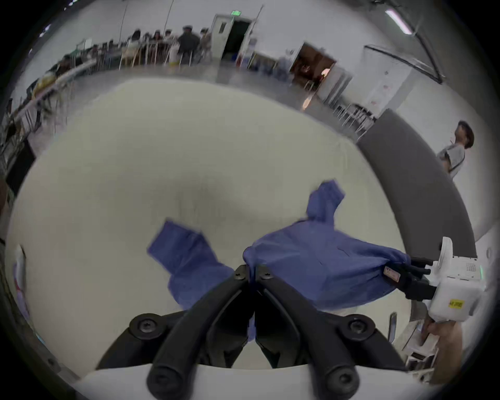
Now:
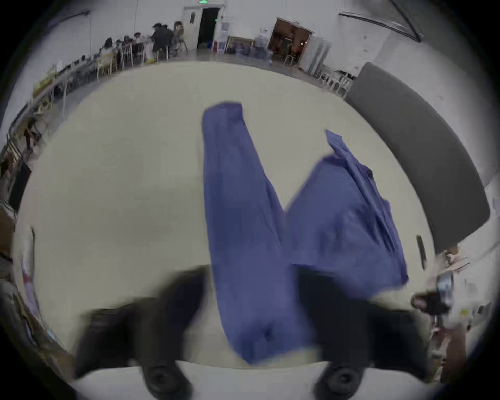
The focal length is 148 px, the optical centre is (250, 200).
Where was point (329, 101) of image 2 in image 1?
[342, 148]
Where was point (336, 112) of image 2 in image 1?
[346, 166]
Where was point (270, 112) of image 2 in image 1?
[264, 174]
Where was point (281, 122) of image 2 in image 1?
[272, 192]
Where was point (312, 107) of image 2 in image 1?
[320, 160]
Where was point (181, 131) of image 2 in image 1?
[151, 199]
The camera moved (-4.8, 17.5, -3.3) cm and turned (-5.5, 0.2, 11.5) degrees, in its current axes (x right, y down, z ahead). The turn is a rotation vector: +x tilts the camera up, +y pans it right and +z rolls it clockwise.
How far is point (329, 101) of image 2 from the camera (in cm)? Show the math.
Same point in image 1: (342, 148)
Lens distortion: too large to triangulate
Depth ≈ 80.3 cm
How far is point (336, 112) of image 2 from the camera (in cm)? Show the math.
Same point in image 1: (346, 166)
Lens distortion: too large to triangulate
Depth ≈ 68.8 cm
